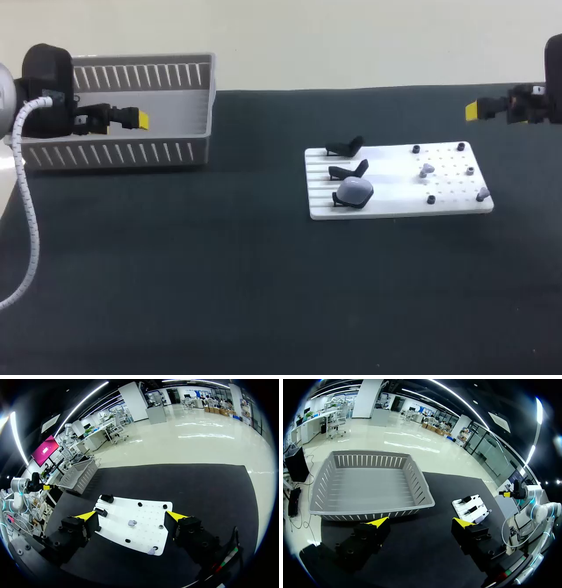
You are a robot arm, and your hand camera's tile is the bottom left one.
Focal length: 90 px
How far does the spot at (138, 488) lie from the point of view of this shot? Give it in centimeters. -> 34.7
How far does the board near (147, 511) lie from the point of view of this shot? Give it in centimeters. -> 26.5
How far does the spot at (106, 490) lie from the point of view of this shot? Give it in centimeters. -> 40.7
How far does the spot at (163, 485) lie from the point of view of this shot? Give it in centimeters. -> 31.0
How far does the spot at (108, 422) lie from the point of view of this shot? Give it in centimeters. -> 376.8
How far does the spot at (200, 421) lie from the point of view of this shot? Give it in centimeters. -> 226.3
